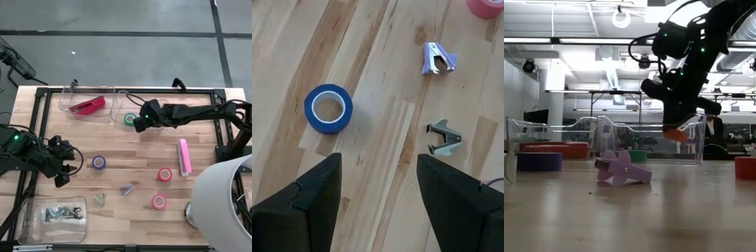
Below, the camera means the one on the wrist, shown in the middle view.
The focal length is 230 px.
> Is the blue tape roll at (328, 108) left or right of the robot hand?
Left.
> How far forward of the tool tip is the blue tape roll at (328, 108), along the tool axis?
20.3 cm.
